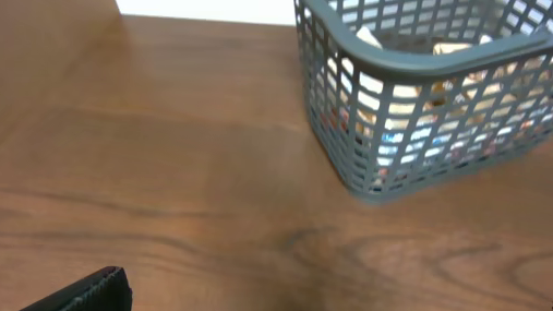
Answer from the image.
Is point (62, 180) nearer than 1000mm to the camera or not?
a: Yes b: No
=> a: Yes
What is the depth value of point (83, 274)?
a: 44mm b: 463mm c: 96mm d: 210mm
=> b: 463mm
Work out how far point (131, 181) is from the camera's viewpoint.
a: 559mm b: 806mm
=> a: 559mm
What's the camera depth reading for point (430, 260)?
a: 449mm b: 669mm
=> a: 449mm
Estimate the real-world distance between point (430, 260) and point (131, 181).
a: 208mm b: 971mm c: 449mm
=> c: 449mm
Find the depth of point (269, 55).
a: 769mm b: 205mm c: 397mm
=> a: 769mm
